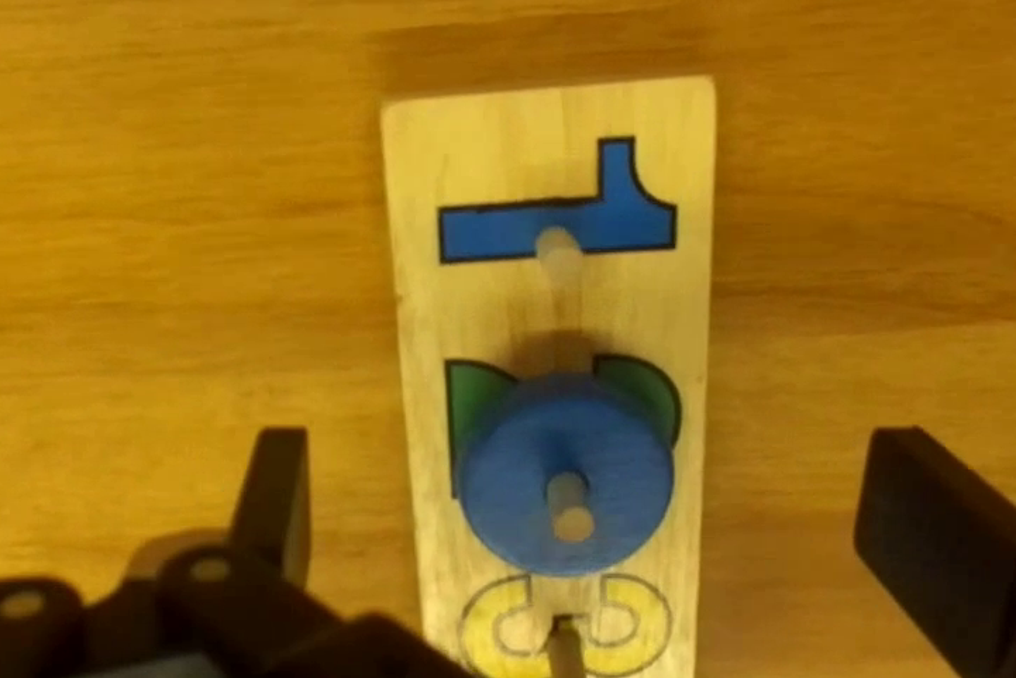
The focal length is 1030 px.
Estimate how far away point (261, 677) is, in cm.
9.5
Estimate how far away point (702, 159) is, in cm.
16.7
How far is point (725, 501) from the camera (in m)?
0.202
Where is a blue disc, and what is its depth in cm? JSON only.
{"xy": [564, 427], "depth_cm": 17.2}
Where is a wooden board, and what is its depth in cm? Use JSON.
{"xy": [495, 150], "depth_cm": 16.7}
